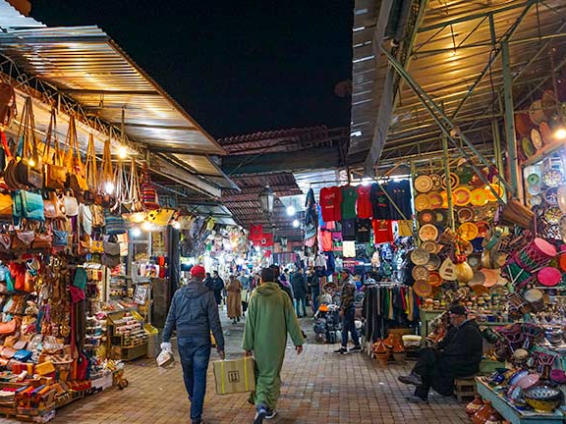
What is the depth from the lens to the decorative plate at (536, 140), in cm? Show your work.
Edges: (533, 128), (539, 149)
True size across the view ~ 34.5 cm
Size in the image = sqrt((539 - 533)**2 + (149 - 128)**2) = 22 px
Focal length ~ 470 px
Depth = focal length * true size / size in the image = 470 * 34.5 / 22 = 737.0 cm
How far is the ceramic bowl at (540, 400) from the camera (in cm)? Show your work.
Edges: (523, 397), (562, 397)
True size across the view ~ 32.0 cm
Size in the image = 562 - 523 = 39 px
Depth = focal length * true size / size in the image = 470 * 32.0 / 39 = 385.6 cm
